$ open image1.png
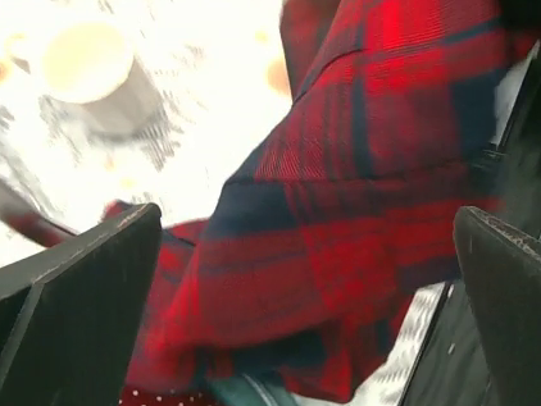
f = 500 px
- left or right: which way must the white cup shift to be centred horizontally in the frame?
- right
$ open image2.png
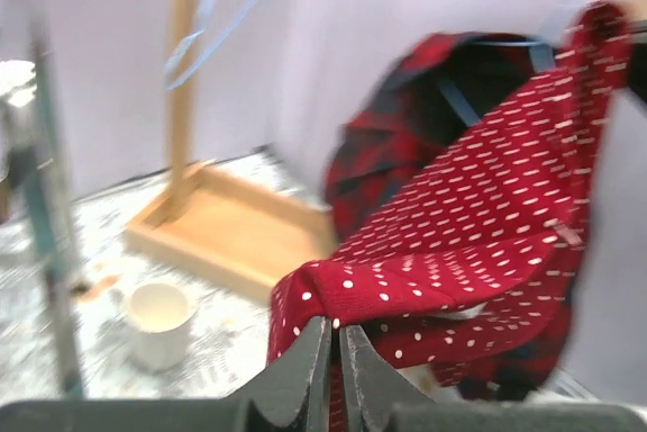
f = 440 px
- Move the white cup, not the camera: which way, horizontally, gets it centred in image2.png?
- right
